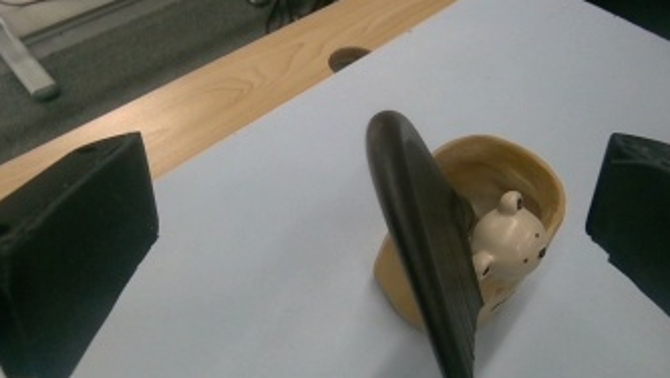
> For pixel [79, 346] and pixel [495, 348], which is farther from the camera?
pixel [495, 348]
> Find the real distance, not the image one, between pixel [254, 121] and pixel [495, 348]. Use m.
0.220
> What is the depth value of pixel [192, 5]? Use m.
1.497
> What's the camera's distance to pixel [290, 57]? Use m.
0.404
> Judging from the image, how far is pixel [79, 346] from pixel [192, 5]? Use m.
1.636
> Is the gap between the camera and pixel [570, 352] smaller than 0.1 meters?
no
